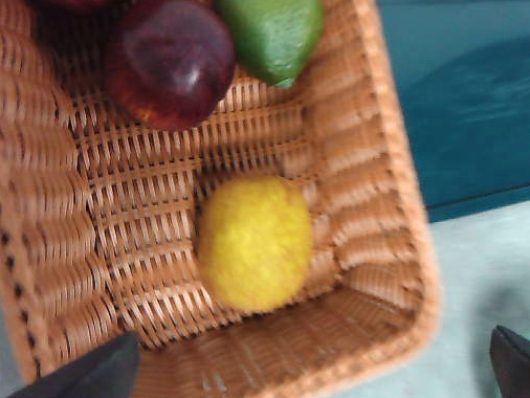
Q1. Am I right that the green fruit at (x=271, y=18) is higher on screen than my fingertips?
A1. Yes.

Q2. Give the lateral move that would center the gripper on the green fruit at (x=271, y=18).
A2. 2.3 centimeters left.

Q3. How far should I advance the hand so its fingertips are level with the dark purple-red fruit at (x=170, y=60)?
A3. 11.9 centimeters.

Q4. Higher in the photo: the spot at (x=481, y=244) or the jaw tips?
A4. The spot at (x=481, y=244).

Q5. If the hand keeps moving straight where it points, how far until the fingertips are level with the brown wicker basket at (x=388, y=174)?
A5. 14.3 centimeters.

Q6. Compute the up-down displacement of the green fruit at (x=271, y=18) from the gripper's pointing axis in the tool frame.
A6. 8.5 centimeters up.

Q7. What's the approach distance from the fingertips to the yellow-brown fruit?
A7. 10.8 centimeters.

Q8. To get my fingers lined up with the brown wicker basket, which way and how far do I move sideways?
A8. 3.7 centimeters right.

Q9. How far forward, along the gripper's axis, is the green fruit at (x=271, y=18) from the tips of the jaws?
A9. 15.3 centimeters.

